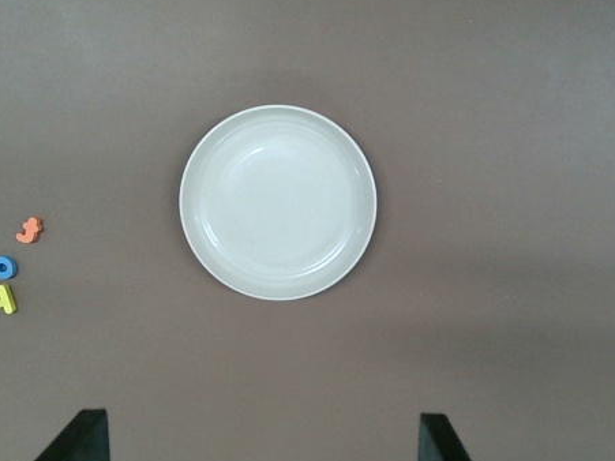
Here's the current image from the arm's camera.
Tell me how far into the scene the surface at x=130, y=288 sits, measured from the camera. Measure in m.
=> 0.581 metres.
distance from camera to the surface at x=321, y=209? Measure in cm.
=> 55.5 centimetres.
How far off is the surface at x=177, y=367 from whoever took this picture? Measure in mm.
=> 596 millimetres.
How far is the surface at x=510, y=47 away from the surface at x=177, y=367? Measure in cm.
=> 49.3 centimetres.
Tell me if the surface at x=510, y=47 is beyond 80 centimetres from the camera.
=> No.
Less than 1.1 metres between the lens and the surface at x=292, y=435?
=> Yes.
